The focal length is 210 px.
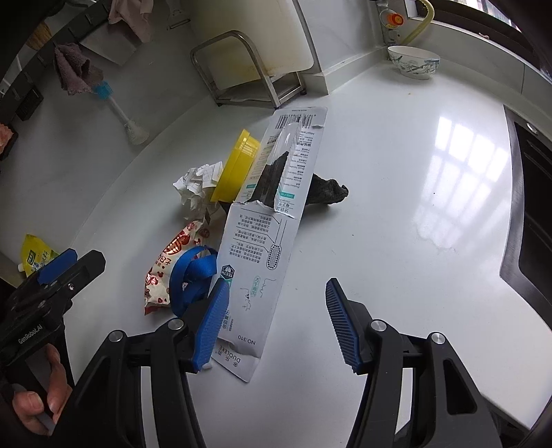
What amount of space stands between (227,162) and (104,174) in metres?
0.395

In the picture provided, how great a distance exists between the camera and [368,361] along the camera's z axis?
6.1cm

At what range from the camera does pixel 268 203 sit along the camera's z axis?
149 mm

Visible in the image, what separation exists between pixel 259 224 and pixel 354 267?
82 millimetres

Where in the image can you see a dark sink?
(531,214)

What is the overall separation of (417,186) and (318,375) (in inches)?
7.60

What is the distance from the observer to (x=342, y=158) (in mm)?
221

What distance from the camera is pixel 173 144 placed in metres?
0.404

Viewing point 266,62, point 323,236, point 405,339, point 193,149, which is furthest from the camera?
point 193,149

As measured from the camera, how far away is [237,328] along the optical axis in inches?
5.70

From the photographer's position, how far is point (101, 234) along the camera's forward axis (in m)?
0.345

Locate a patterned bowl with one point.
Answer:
(414,61)

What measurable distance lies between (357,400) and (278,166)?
184mm

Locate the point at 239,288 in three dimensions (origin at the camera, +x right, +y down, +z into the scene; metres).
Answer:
(-0.027, 0.038, 0.147)

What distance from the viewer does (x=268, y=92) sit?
0.288 meters

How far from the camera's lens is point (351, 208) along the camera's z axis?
0.616 ft

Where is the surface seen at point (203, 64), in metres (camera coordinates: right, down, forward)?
(-0.161, -0.376, 0.333)

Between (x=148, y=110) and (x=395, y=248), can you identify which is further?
(x=148, y=110)

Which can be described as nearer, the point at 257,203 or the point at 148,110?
the point at 257,203
